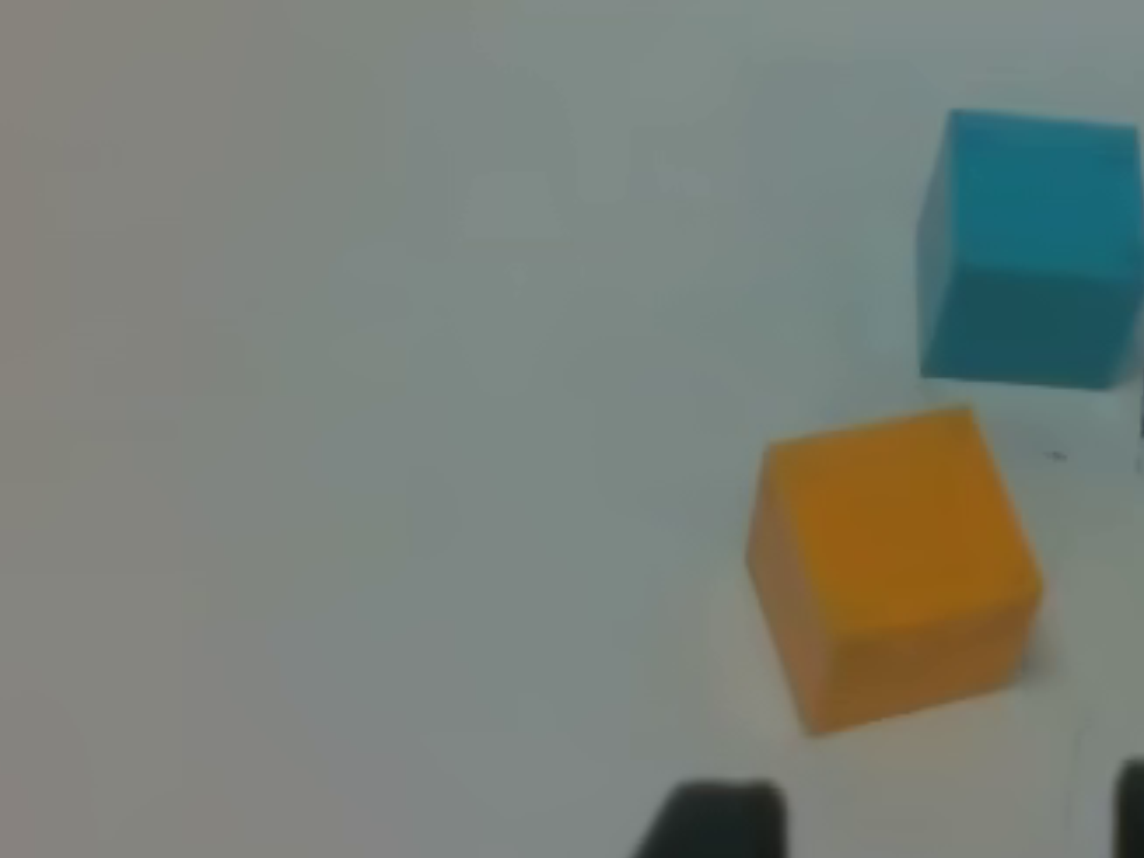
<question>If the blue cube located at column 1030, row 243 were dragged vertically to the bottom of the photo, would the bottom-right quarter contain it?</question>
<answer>yes</answer>
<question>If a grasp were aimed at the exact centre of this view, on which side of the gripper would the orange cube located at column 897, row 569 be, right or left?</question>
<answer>right</answer>
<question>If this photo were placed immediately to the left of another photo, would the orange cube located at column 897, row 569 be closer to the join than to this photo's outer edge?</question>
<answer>yes</answer>
